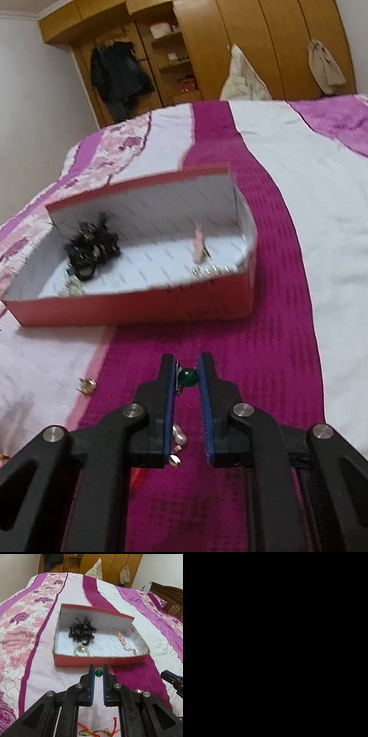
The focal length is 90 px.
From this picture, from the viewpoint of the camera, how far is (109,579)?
2.106m

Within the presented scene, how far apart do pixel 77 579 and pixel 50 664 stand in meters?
1.101

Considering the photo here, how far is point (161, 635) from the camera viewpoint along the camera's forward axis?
47.1cm

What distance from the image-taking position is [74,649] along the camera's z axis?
255 millimetres

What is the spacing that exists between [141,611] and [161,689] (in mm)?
700

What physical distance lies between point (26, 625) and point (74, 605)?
182 mm

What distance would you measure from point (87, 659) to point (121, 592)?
3.779 feet

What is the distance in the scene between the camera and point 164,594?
1173mm

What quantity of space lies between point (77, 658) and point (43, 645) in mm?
120

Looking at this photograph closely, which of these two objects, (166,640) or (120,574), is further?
(120,574)

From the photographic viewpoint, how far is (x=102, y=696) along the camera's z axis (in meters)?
0.180

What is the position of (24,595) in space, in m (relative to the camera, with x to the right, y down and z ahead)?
(-0.507, -0.364, 0.491)

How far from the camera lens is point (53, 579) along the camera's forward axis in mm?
808

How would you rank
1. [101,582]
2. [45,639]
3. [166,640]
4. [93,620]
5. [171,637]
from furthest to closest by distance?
[101,582] → [171,637] → [166,640] → [93,620] → [45,639]

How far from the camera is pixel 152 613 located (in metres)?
0.826

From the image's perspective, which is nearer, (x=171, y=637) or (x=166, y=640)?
(x=166, y=640)

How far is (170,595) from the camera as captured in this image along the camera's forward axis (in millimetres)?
1050

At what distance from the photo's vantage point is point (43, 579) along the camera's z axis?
77.9cm

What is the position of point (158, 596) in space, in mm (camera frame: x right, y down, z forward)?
(1210, -901, 1217)

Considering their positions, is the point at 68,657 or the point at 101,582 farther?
the point at 101,582

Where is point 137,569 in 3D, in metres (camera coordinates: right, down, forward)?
(1.304, -2.259, 1.841)

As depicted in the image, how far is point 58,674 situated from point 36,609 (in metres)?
0.321

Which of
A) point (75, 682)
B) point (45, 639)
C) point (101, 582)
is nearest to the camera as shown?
point (75, 682)
